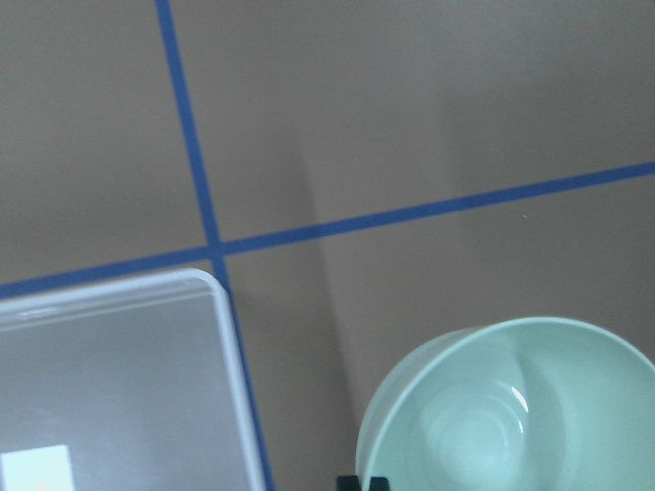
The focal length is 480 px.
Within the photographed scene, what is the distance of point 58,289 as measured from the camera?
34.2 centimetres

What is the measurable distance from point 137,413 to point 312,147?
0.235 meters

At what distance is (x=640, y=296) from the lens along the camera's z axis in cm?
38.9

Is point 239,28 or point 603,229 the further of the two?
point 603,229

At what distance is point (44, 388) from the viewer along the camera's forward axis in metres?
0.338

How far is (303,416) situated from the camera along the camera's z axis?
357mm

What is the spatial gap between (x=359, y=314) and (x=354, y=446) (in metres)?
0.100

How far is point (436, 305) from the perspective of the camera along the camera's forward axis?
1.218 ft

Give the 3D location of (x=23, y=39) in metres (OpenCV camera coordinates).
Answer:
(-0.223, -0.153, 0.346)

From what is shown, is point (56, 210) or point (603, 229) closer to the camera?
point (56, 210)

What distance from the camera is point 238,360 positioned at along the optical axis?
354 mm

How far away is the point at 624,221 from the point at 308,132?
0.881ft

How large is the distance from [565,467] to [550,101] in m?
0.291

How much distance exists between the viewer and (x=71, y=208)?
34.5 cm

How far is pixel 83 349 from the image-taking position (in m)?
0.342

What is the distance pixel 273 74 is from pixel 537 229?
9.51 inches

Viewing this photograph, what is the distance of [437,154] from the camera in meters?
0.376

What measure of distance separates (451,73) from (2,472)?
17.56 inches

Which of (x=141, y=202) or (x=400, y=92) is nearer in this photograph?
(x=141, y=202)

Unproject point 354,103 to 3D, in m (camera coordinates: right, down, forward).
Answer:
(0.021, -0.112, 0.370)

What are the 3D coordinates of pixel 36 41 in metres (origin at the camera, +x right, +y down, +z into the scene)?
(-0.214, -0.152, 0.347)
